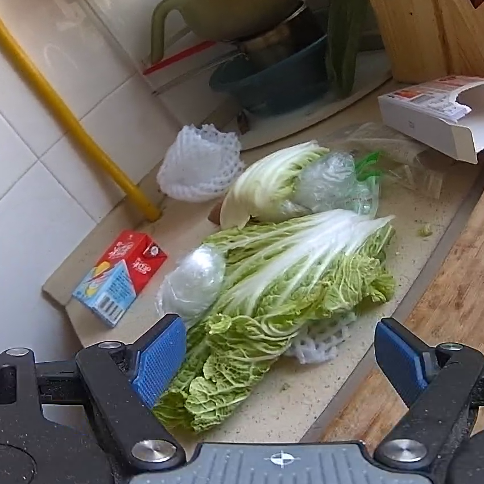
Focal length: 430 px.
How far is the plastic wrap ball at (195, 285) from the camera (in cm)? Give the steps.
Physical size ≈ 4.0 cm
Endpoints: (173, 270), (216, 299)
Size in the image = sqrt((216 - 173)^2 + (299 - 270)^2) = 52 px
Depth = focal length * physical size / size in the image = 430 * 4.0 / 52 = 33.1 cm
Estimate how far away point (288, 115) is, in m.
0.55
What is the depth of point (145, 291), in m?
0.45
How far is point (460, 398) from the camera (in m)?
0.07
